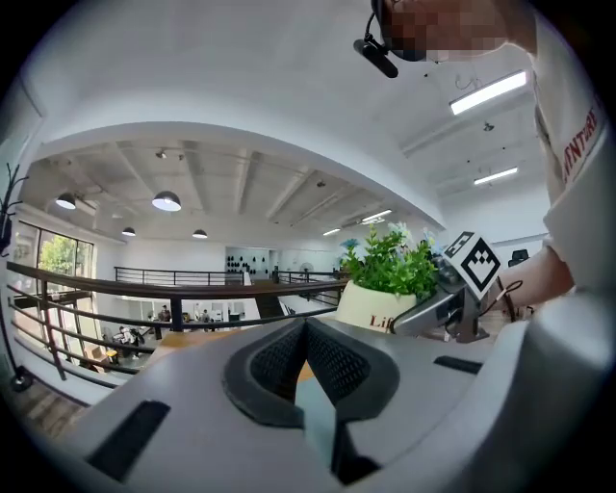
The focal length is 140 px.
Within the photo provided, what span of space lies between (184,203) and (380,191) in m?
6.161

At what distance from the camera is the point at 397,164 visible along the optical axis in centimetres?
224.0

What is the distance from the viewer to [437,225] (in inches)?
132.50

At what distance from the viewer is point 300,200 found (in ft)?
16.461

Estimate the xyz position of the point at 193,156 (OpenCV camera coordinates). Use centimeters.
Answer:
(-273.1, -220.5, 267.2)

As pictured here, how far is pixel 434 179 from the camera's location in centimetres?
319.6

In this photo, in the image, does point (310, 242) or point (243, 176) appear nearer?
point (243, 176)

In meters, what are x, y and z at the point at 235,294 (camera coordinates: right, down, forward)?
(-0.427, 0.286, 0.803)

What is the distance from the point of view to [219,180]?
148.17 inches

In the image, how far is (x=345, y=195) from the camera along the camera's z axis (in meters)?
4.527

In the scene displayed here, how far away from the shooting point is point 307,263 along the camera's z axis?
232.74 inches

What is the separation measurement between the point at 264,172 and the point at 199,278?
4.914 meters

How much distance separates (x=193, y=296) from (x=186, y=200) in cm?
542.3

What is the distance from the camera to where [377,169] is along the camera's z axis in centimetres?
178.2

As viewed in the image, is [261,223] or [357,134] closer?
[357,134]

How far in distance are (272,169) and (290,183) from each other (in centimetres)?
75.8

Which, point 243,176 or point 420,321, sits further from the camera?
point 243,176
